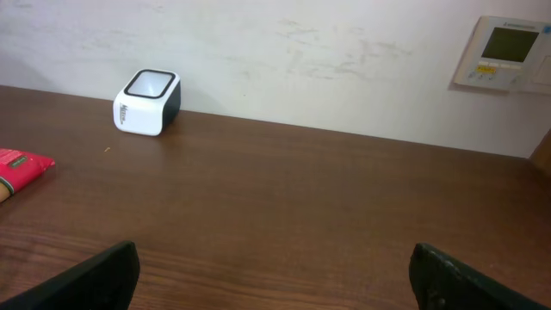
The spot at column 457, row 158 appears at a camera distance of 24 inches.
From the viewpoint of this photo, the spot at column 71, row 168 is 16 inches away.
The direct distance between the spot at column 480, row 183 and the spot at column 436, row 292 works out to 22 inches.
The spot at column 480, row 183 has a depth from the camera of 20 inches.
